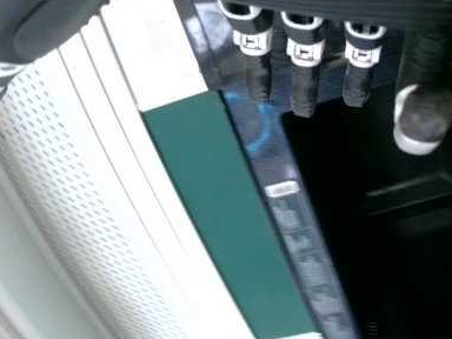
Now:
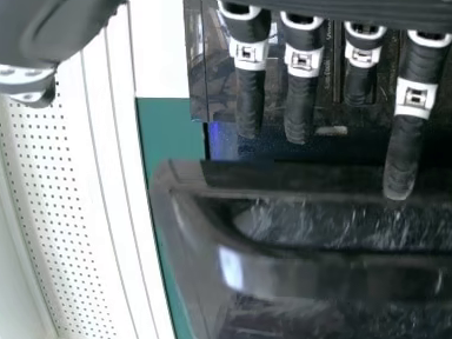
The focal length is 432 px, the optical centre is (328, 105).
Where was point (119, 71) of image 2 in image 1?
[115, 88]
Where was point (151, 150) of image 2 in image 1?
[169, 153]
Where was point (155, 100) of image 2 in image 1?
[162, 108]
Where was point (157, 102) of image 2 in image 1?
[165, 110]
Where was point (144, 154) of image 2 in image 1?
[164, 160]
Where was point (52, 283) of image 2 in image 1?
[115, 315]
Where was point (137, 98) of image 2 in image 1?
[141, 111]
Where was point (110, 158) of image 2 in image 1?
[132, 174]
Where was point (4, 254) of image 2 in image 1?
[61, 303]
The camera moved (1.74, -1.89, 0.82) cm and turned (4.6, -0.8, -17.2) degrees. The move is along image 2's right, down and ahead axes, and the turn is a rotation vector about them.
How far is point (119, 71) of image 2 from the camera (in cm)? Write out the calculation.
Same point in image 1: (115, 88)
Lens distortion: too large to triangulate
Estimated depth ≈ 60.7 cm
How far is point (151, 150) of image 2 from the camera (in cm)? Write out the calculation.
Same point in image 1: (169, 153)
Lens distortion: too large to triangulate
Estimated depth ≈ 62.7 cm
